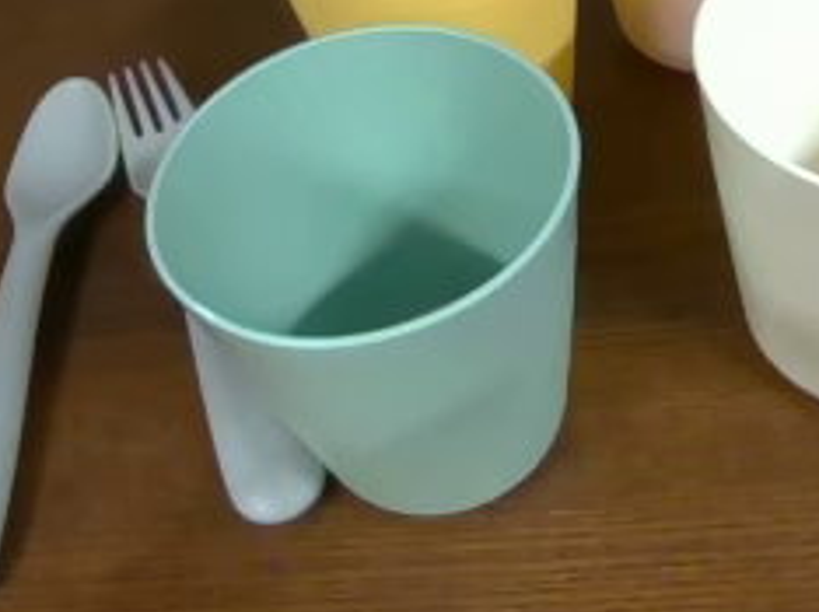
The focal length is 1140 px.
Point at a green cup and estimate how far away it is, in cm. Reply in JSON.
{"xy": [362, 197], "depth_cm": 25.1}
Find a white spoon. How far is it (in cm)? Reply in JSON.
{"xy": [68, 148], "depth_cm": 33.2}
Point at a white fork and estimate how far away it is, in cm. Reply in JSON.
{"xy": [271, 466], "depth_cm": 25.2}
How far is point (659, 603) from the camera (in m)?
0.222
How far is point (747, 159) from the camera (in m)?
0.190
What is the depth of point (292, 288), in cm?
25.1
